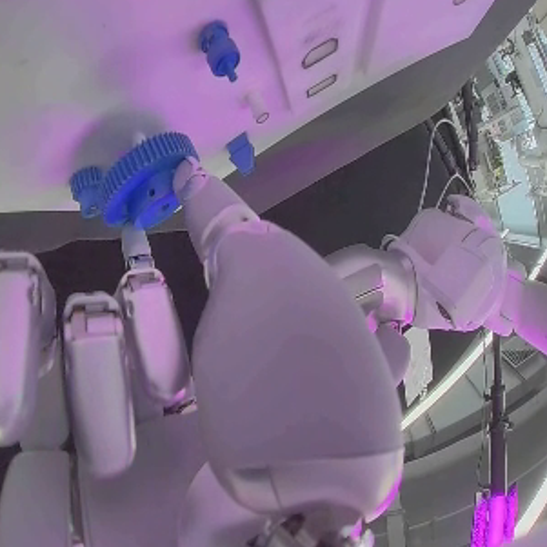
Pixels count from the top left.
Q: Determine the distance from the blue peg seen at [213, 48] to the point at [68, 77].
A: roughly 6.1 centimetres
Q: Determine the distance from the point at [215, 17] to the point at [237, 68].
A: roughly 3.8 centimetres
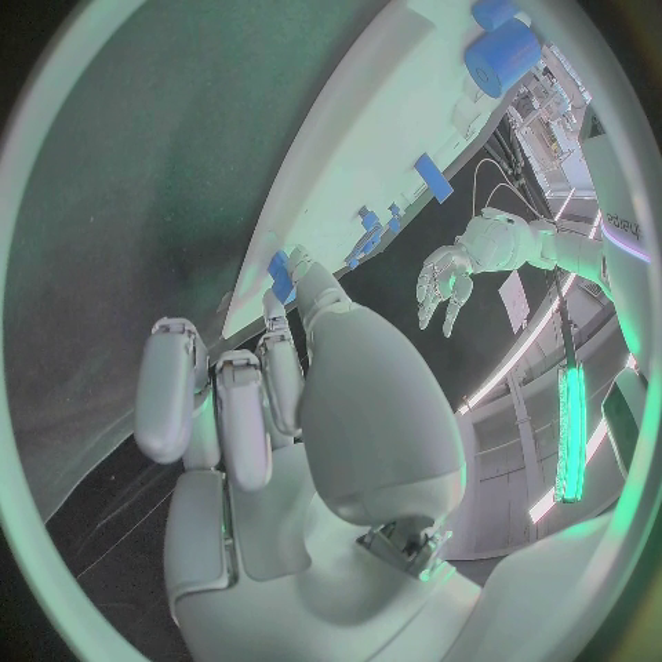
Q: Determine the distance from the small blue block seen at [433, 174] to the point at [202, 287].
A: roughly 18.5 centimetres
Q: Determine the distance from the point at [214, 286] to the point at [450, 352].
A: roughly 125.9 centimetres
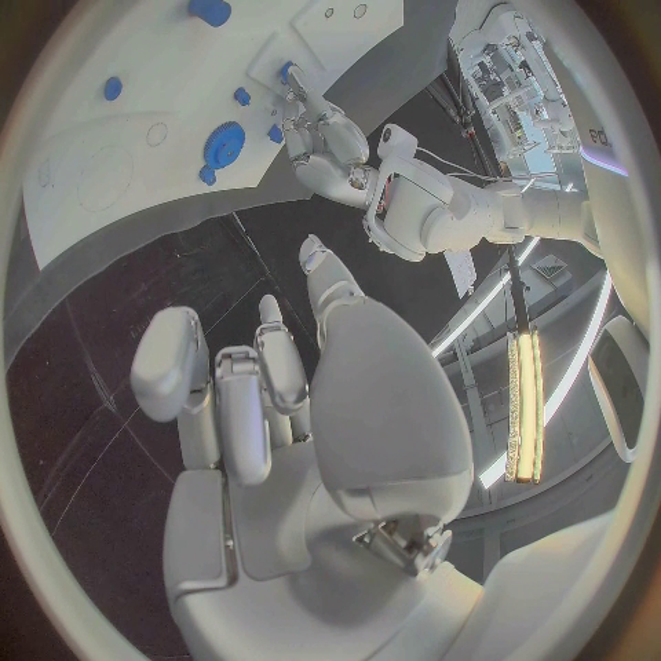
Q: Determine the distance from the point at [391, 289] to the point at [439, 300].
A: roughly 36.7 centimetres
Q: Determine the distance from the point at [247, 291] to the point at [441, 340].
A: roughly 244.9 centimetres
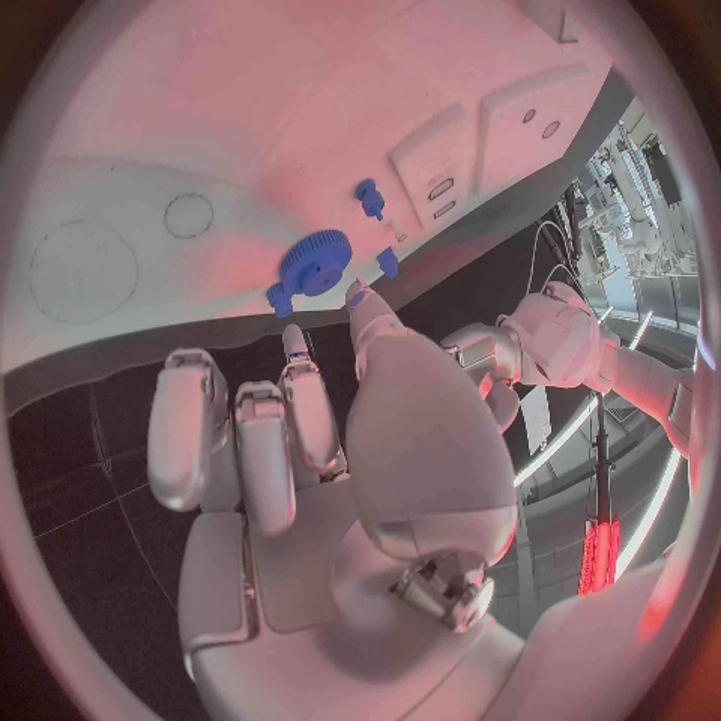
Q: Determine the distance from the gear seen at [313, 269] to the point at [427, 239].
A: roughly 18.0 centimetres
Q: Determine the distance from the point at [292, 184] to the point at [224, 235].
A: roughly 4.3 centimetres
